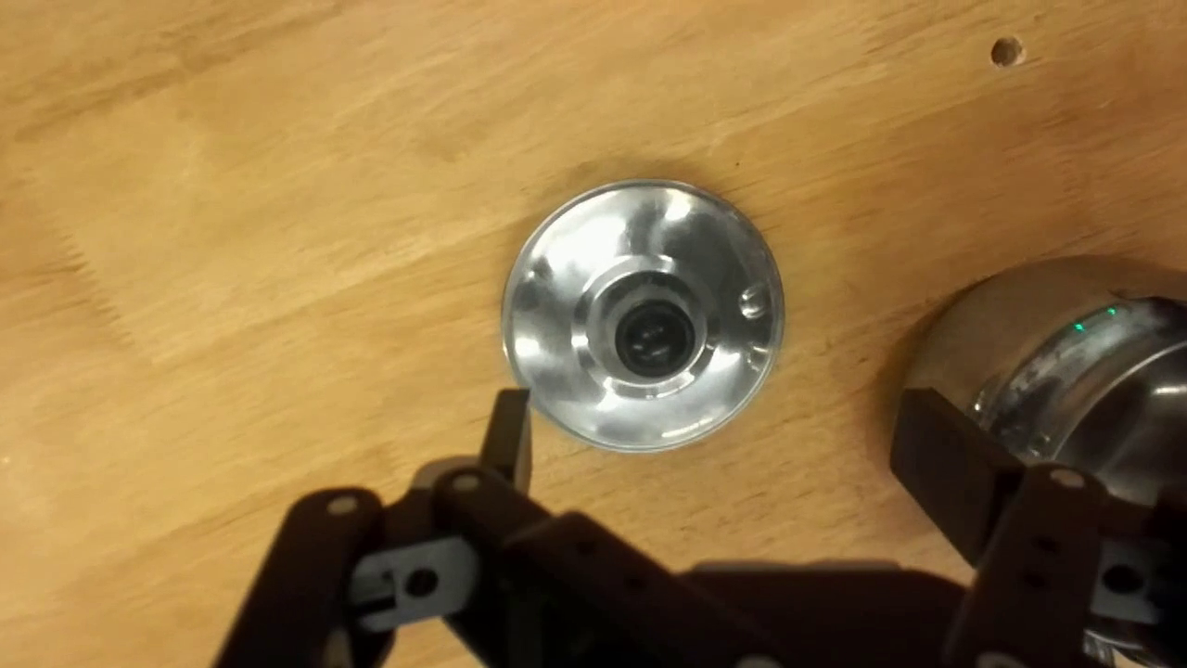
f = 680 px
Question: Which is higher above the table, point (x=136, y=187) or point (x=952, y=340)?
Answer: point (x=952, y=340)

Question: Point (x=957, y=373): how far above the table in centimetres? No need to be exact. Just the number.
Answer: 3

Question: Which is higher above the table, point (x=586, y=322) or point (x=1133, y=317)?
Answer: point (x=1133, y=317)

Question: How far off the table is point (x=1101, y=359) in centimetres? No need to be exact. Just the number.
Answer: 7

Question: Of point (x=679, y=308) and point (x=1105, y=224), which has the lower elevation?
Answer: point (x=1105, y=224)

